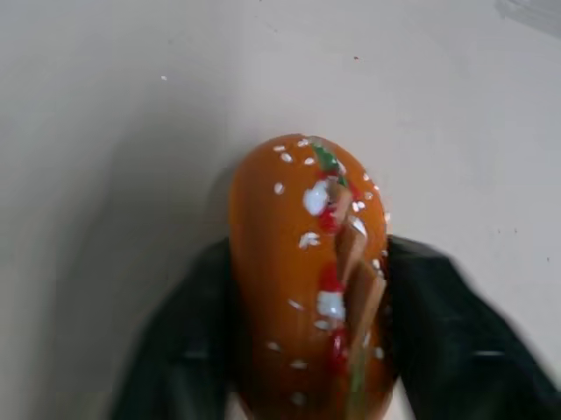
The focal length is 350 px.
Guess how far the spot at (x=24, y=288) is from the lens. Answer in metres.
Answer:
About 0.086 m from the camera.
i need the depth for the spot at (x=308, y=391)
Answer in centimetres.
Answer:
Maybe 6.3 cm.
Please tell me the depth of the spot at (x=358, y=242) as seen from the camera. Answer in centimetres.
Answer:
I'd say 7.3 cm.
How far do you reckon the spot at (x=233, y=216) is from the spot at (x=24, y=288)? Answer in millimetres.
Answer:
About 57 mm apart.
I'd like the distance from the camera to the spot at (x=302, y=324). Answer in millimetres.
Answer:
64 mm.
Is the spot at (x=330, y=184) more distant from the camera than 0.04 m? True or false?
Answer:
True
